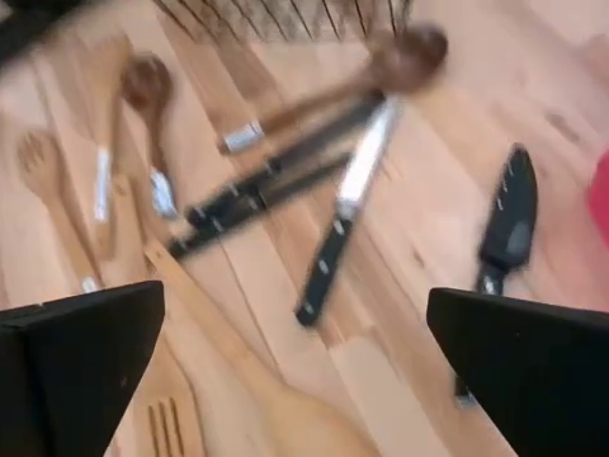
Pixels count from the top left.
**depth of the black knife at (506, 222)
[A] 50cm [B] 33cm**
B

**In three-dimensional space, how far apart are the black knife at (506, 222) and the surface at (287, 161)?
[A] 29cm [B] 44cm [C] 19cm [D] 66cm**
C

**Does the surface at (490, 144) appear deeper in the image than the surface at (118, 310)?
[A] No [B] Yes**
B

**need distance the surface at (490, 144) to the surface at (113, 137)
[A] 39cm [B] 9cm [C] 19cm**
A

**Camera-to-surface at (268, 257) range?
[A] 81cm [B] 38cm [C] 8cm [D] 18cm**
B

